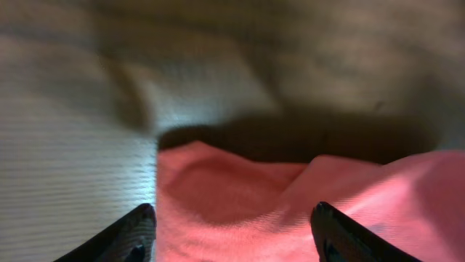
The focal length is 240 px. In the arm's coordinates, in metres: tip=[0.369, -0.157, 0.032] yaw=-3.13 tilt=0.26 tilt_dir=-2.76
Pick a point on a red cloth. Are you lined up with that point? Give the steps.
Red cloth: pixel (236, 203)
Where the gripper would land: (219, 178)
Gap right in the image ~ 0.007 m
Gap up in the image ~ -0.009 m
Image right, in the arm's axes = (cos(yaw), sin(yaw)) = (cos(-3.13), sin(-3.13)) = (-1.000, -0.012)
Image up, in the arm's axes = (-sin(yaw), cos(yaw)) = (0.012, -1.000)
Move = gap right * image right + gap up * image up = 0.007 * (-1.000, -0.012) + (-0.009) * (0.012, -1.000) = (-0.007, 0.009) m
Target = tip + move = (0.369, -0.157) + (-0.007, 0.009) = (0.362, -0.148) m
Distance to move = sqrt((-0.007)**2 + 0.009**2) = 0.011 m
Lined up (within 0.02 m)? 0.011 < 0.02, so yes
